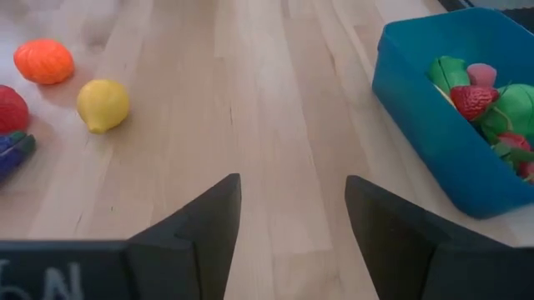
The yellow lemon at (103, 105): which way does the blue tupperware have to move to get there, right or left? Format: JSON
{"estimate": "left"}
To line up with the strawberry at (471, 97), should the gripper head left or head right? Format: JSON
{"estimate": "right"}
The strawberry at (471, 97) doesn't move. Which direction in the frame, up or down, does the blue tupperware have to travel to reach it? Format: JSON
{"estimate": "down"}
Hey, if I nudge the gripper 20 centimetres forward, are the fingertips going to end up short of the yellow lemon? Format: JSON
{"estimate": false}
